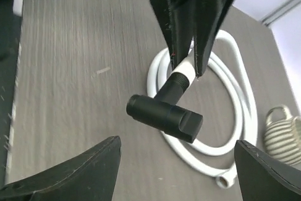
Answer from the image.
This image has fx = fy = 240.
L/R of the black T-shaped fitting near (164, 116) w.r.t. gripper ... left
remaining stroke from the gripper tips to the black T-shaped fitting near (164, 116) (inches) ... 1.6
